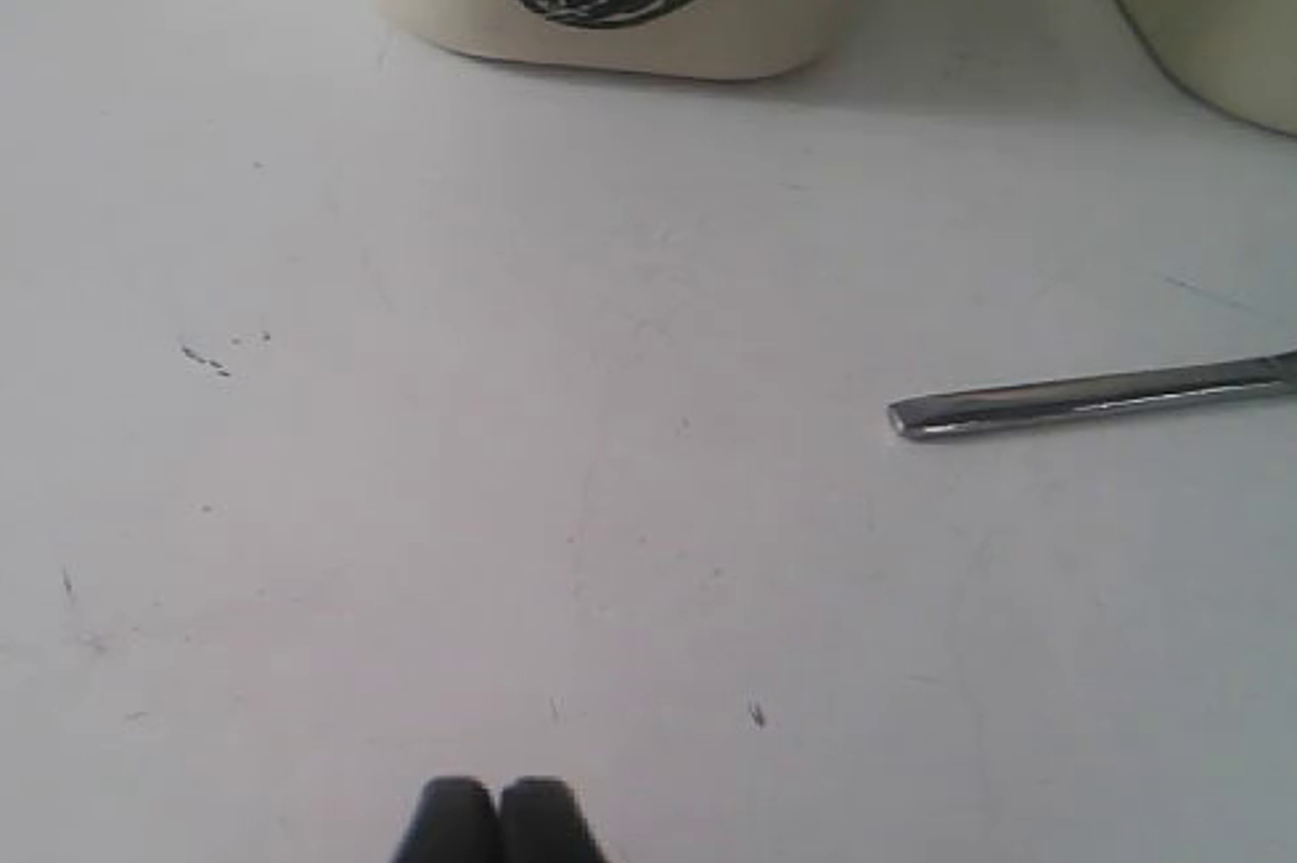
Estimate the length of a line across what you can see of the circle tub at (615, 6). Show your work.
True size ≈ 13.9 cm
Edge pixels: (387, 14), (843, 14)
Apparent size = 843 - 387 = 456 px
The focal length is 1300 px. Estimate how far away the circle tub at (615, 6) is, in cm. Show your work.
Depth = focal length × true size / apparent size = 1300 × 13.9 / 456 = 39.6 cm
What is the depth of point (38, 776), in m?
0.23
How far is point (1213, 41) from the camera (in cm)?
42.1
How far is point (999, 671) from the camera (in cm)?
26.7
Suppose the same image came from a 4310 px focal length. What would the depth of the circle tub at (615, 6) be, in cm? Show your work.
Depth = focal length × true size / apparent size = 4310 × 13.9 / 456 = 131.4 cm
